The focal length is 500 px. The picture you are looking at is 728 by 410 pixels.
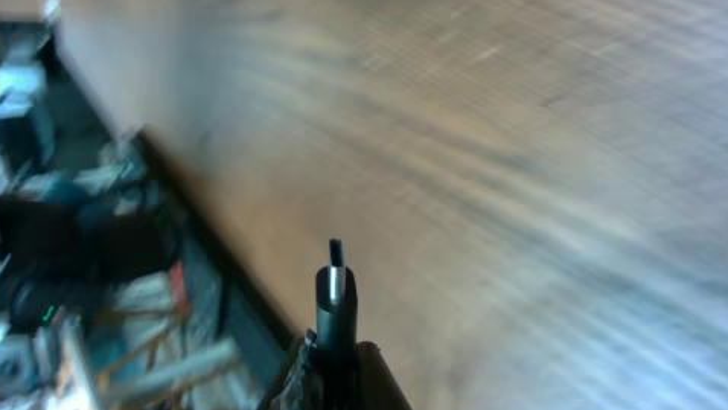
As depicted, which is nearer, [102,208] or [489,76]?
[489,76]

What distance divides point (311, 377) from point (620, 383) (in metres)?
0.147

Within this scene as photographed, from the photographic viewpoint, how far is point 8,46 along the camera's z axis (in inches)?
101.73

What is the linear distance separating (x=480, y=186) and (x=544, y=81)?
0.050 meters

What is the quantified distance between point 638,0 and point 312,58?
0.169 meters

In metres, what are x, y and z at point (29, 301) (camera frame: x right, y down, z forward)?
(-0.235, 0.068, 0.341)

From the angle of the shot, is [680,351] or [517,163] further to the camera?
[517,163]

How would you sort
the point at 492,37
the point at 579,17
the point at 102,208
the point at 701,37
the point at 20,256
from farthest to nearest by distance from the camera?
the point at 102,208
the point at 20,256
the point at 492,37
the point at 579,17
the point at 701,37

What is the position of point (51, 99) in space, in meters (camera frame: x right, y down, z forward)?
(-1.644, -0.551, 2.507)

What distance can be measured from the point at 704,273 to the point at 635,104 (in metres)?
0.055

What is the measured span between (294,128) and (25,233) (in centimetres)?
20.6

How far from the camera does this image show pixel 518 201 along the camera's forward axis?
0.194 metres

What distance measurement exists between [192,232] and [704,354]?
1.176 feet

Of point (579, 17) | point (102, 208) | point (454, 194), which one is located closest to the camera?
point (579, 17)

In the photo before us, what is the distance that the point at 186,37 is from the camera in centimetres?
39.3

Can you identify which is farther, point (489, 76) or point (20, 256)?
point (20, 256)

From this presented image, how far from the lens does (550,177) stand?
7.13 inches

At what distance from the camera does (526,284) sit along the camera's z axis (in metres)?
0.199

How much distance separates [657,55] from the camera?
0.481ft

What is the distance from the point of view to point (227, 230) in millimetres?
407

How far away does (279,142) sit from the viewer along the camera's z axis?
1.041 ft

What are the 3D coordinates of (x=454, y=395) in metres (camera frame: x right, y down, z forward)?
(0.044, 0.092, 0.245)

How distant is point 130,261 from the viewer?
1.286 feet
